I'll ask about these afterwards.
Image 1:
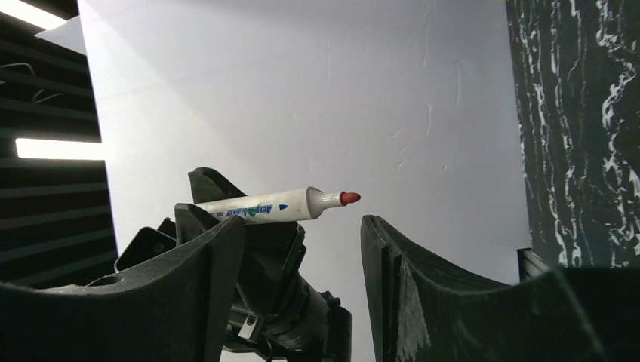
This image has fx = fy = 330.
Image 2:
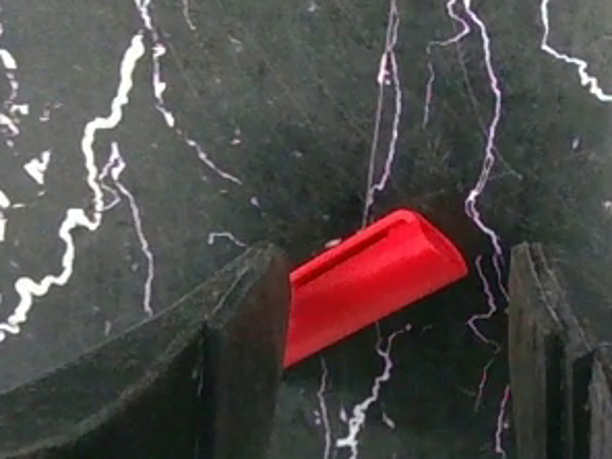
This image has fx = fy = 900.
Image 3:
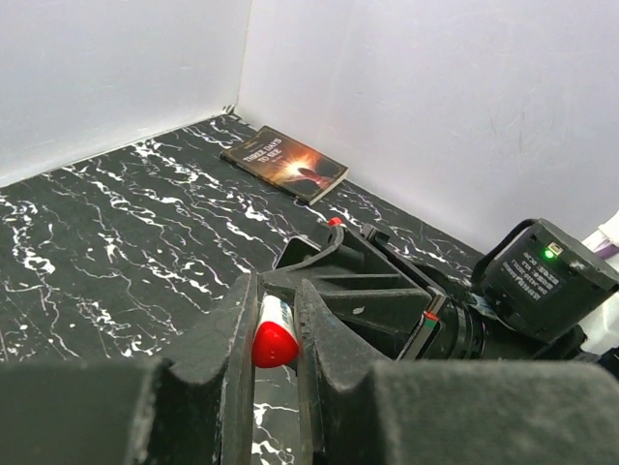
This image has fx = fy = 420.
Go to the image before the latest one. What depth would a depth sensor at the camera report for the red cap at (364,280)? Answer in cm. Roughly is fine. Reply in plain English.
The red cap at (364,280) has a depth from the camera of 15 centimetres.
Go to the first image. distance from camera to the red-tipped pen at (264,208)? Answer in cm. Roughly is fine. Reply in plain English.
The red-tipped pen at (264,208) has a depth from the camera of 14 centimetres.
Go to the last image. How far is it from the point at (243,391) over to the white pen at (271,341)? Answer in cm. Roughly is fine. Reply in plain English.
A string stretched from the point at (243,391) to the white pen at (271,341) would measure 3 centimetres.
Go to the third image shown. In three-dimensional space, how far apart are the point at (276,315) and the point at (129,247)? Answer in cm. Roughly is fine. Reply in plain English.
distance from the point at (276,315) to the point at (129,247) is roughly 50 centimetres
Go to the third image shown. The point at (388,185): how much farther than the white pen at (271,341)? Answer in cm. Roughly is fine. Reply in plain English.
The depth offset of the point at (388,185) relative to the white pen at (271,341) is 73 centimetres.
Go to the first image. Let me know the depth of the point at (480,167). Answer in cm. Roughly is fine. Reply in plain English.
The camera's distance to the point at (480,167) comes out to 60 centimetres.
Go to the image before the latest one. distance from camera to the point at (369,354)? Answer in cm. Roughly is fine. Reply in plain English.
The point at (369,354) appears at a camera distance of 17 centimetres.
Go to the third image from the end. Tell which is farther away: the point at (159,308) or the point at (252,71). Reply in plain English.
Out of the point at (159,308) and the point at (252,71), the one further from the camera is the point at (252,71).
